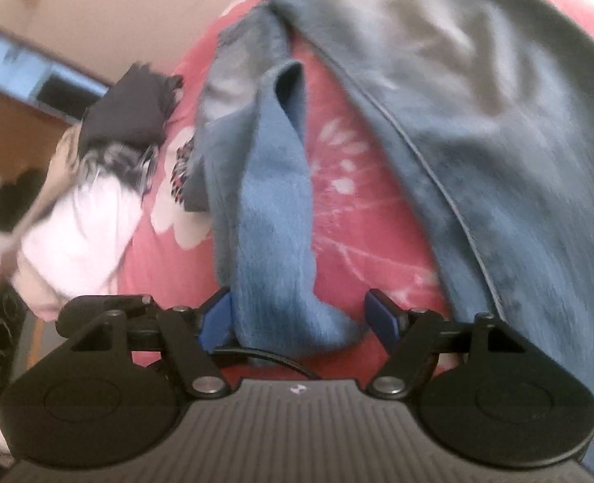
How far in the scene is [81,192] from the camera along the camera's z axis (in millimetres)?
475

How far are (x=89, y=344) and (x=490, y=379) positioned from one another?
105 millimetres

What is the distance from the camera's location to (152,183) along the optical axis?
1.592 feet

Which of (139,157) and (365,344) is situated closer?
(365,344)

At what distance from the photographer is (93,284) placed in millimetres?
460

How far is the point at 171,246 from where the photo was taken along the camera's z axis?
1.111 ft

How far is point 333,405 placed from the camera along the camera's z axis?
54mm

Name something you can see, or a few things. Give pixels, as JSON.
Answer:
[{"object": "denim", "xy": [276, 224]}]

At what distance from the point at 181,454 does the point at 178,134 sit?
50.8 centimetres

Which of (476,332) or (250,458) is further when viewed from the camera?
(476,332)

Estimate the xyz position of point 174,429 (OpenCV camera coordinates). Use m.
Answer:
(-0.023, 0.035, 0.045)

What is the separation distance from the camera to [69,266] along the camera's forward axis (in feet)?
1.427

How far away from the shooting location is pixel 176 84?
0.599 metres

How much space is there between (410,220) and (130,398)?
13.8cm

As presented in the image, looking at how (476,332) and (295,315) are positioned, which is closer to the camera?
(476,332)

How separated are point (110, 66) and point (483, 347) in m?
2.276

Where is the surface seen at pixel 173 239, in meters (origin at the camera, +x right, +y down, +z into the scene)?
(-0.145, -0.002, 0.338)

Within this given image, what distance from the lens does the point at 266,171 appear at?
0.485 ft
